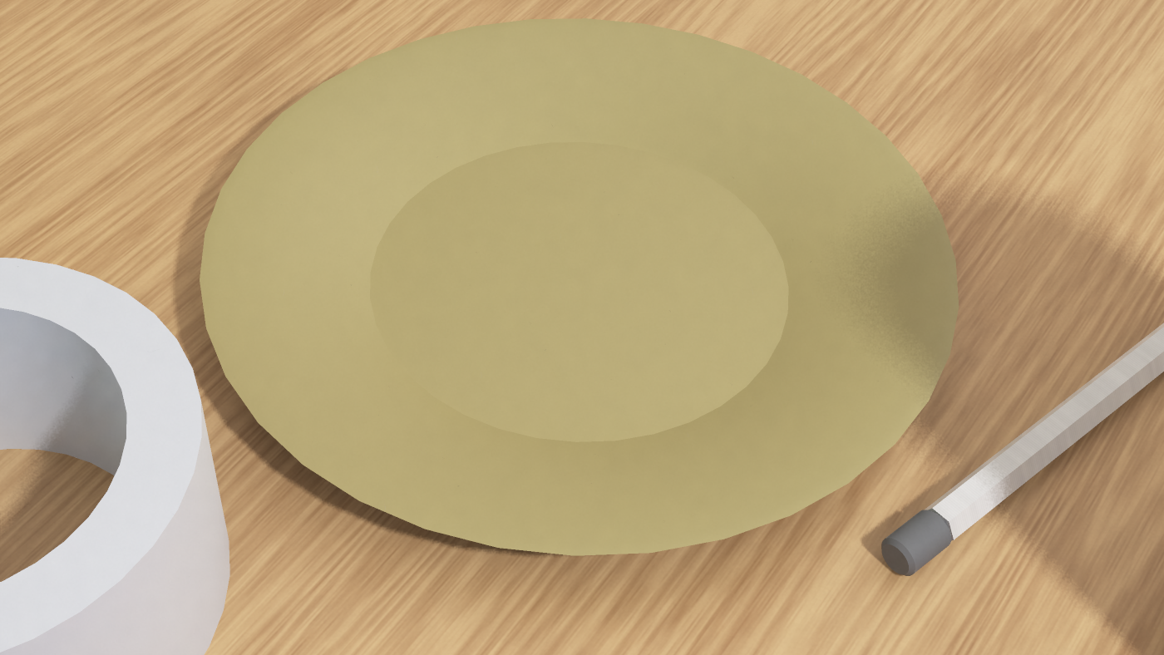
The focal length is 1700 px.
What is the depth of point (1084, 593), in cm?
37.8
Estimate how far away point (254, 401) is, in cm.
38.7
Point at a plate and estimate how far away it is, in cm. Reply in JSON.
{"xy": [579, 287], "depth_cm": 43.1}
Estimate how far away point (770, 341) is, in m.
0.42
